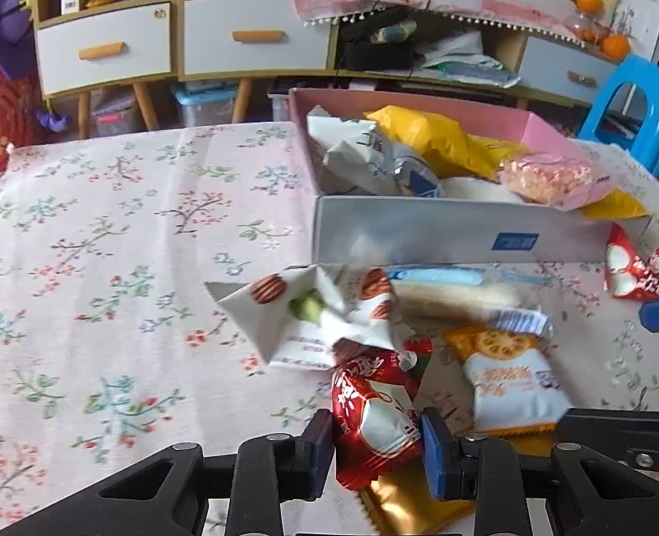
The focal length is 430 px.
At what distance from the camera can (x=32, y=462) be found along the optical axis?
145 mm

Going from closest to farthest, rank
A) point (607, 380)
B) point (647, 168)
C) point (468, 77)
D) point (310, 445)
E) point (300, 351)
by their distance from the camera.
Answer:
point (310, 445), point (300, 351), point (607, 380), point (647, 168), point (468, 77)

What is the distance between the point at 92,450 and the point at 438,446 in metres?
0.148

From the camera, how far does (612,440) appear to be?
0.113 m

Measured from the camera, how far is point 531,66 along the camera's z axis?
106.3cm

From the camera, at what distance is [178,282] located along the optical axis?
0.778ft

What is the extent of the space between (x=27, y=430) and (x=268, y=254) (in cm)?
17.1

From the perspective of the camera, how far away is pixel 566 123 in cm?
131.6

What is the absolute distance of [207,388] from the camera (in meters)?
0.185

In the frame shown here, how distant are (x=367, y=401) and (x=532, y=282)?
12.1 centimetres

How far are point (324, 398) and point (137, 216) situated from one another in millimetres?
195

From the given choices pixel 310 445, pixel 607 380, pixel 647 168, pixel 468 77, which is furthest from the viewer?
pixel 468 77

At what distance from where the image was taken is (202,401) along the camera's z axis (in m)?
0.180

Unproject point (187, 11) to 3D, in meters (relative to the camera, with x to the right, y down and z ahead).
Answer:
(-0.351, -0.615, 0.852)

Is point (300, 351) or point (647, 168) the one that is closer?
point (300, 351)

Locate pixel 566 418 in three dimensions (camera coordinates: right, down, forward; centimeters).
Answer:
(8.5, 5.3, 13.1)

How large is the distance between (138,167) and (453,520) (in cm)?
34.5

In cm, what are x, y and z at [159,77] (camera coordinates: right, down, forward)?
(-43.7, -48.5, 95.0)

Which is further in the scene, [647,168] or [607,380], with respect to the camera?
[647,168]

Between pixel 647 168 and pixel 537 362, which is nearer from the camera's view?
pixel 537 362

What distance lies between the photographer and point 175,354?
19.9 cm

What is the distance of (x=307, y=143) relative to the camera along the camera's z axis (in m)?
0.285

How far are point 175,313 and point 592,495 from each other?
207 mm
